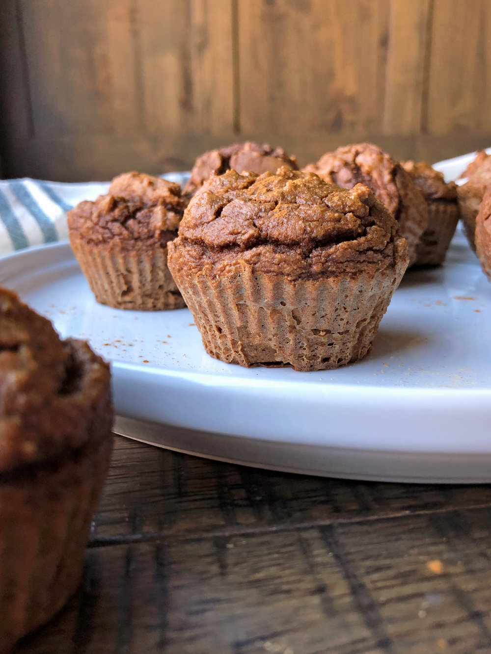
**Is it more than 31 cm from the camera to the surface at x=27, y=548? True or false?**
False.

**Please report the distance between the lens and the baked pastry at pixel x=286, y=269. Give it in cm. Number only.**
25.0

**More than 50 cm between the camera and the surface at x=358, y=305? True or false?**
False.

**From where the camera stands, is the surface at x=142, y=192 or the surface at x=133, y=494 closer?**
surface at x=133, y=494

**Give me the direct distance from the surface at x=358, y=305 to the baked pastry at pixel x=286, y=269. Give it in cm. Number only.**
2.6

